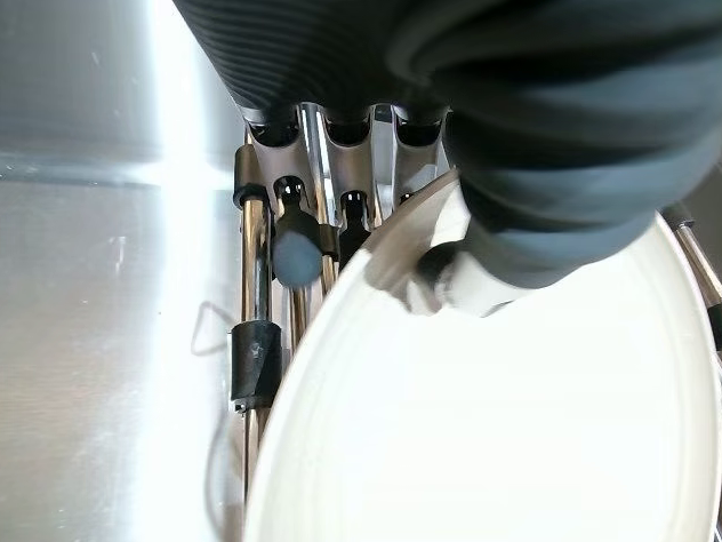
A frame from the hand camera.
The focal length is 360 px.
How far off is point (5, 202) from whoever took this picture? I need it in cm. 35.9 centimeters
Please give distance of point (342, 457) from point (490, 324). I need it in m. 0.072 meters
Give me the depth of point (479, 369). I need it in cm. 13.1 centimeters
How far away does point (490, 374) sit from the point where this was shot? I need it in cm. 13.2 centimeters
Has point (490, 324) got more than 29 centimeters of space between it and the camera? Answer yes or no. No
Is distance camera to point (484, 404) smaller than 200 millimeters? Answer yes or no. Yes
